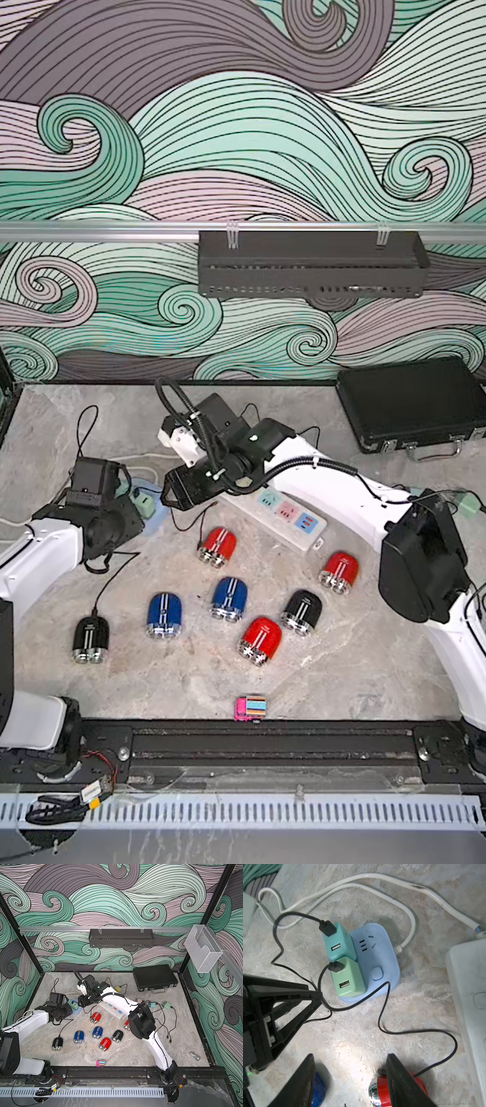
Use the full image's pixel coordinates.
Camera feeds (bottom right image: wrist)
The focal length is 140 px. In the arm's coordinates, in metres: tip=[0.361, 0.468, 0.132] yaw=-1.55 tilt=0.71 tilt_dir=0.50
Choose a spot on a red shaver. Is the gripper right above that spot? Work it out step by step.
Red shaver: at (379, 1092)
Where the gripper would land: (377, 1032)
Gap right in the image ≈ 0.005 m
Gap up in the image ≈ -0.064 m
Image right, in the arm's axes = (cos(yaw), sin(yaw)) = (cos(-1.55), sin(-1.55)) = (0.021, -1.000)
Image up, in the arm's axes = (-sin(yaw), cos(yaw)) = (1.000, 0.021)
Move = gap right × image right + gap up × image up = 0.005 × (0.021, -1.000) + (-0.064) × (1.000, 0.021) = (-0.064, -0.006) m
Target = tip + move = (0.361, 0.468) + (-0.064, -0.006) = (0.297, 0.462) m
Length of the move = √((-0.064)² + (-0.006)²) = 0.064 m
Lined up (within 0.02 m)? 0.064 ≥ 0.02, so no
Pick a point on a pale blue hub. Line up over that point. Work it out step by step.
Pale blue hub: at (379, 952)
Where the gripper would land: (377, 1032)
Gap right in the image ≈ 0.011 m
Gap up in the image ≈ 0.104 m
Image right, in the arm's axes = (cos(yaw), sin(yaw)) = (cos(-1.55), sin(-1.55)) = (0.021, -1.000)
Image up, in the arm's axes = (-sin(yaw), cos(yaw)) = (1.000, 0.021)
Move = gap right × image right + gap up × image up = 0.011 × (0.021, -1.000) + 0.104 × (1.000, 0.021) = (0.104, -0.009) m
Target = tip + move = (0.361, 0.468) + (0.104, -0.009) = (0.465, 0.459) m
Length of the move = √(0.104² + (-0.009)²) = 0.104 m
Lined up already (within 0.02 m)? 0.104 ≥ 0.02, so no
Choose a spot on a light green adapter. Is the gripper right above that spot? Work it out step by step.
Light green adapter: at (348, 981)
Where the gripper would land: (377, 1032)
Gap right in the image ≈ -0.018 m
Gap up in the image ≈ 0.061 m
Image right, in the arm's axes = (cos(yaw), sin(yaw)) = (cos(-1.55), sin(-1.55)) = (0.021, -1.000)
Image up, in the arm's axes = (-sin(yaw), cos(yaw)) = (1.000, 0.021)
Move = gap right × image right + gap up × image up = -0.018 × (0.021, -1.000) + 0.061 × (1.000, 0.021) = (0.061, 0.019) m
Target = tip + move = (0.361, 0.468) + (0.061, 0.019) = (0.422, 0.487) m
Length of the move = √(0.061² + 0.019²) = 0.064 m
Lined up (within 0.02 m)? 0.064 ≥ 0.02, so no
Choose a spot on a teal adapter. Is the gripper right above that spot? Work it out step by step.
Teal adapter: at (339, 943)
Where the gripper would land: (377, 1032)
Gap right in the image ≈ -0.028 m
Gap up in the image ≈ 0.103 m
Image right, in the arm's axes = (cos(yaw), sin(yaw)) = (cos(-1.55), sin(-1.55)) = (0.021, -1.000)
Image up, in the arm's axes = (-sin(yaw), cos(yaw)) = (1.000, 0.021)
Move = gap right × image right + gap up × image up = -0.028 × (0.021, -1.000) + 0.103 × (1.000, 0.021) = (0.102, 0.030) m
Target = tip + move = (0.361, 0.468) + (0.102, 0.030) = (0.463, 0.498) m
Length of the move = √(0.102² + 0.030²) = 0.106 m
Lined up (within 0.02 m)? 0.106 ≥ 0.02, so no
